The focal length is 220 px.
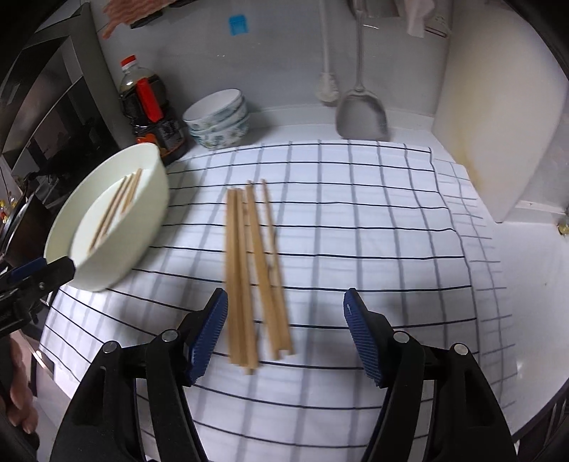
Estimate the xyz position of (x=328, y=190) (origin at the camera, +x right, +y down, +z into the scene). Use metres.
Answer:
(0.059, -0.072, 0.289)

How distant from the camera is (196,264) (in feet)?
0.81

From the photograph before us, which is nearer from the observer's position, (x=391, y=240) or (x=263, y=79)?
(x=391, y=240)

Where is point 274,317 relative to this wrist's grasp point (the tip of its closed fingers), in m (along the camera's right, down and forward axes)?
(-0.012, 0.035, 0.071)

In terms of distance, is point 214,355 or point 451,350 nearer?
point 451,350

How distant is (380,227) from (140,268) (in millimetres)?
319

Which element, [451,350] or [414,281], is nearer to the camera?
[451,350]

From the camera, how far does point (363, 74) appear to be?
30.7 cm

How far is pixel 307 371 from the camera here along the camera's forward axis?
0.17 metres

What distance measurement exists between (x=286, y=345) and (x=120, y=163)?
456mm

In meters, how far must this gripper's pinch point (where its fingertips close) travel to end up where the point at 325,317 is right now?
0.09

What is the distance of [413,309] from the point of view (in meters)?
0.19

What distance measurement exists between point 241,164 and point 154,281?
21.9 centimetres

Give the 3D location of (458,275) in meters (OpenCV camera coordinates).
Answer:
(0.199, 0.037, 0.193)

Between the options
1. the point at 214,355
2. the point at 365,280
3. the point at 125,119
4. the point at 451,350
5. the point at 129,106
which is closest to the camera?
the point at 451,350

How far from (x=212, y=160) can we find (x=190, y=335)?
0.34m

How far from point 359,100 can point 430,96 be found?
19.9 centimetres

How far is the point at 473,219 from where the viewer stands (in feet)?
0.77

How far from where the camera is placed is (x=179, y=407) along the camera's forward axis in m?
0.04

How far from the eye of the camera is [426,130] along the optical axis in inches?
14.70

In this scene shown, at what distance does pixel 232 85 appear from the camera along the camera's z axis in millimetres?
351

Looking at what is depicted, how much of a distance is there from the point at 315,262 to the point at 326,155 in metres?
0.18

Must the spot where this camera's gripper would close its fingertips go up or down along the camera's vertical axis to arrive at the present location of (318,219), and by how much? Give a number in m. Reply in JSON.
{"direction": "up", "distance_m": 0.064}

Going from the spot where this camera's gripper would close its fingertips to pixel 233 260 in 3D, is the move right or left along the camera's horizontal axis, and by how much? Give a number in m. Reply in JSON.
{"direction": "left", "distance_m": 0.059}

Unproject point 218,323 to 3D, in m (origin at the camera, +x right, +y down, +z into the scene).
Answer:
(-0.033, 0.039, 0.098)

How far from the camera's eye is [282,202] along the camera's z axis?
0.940 feet

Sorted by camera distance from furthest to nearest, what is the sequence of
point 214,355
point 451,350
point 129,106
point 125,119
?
point 125,119 → point 129,106 → point 214,355 → point 451,350
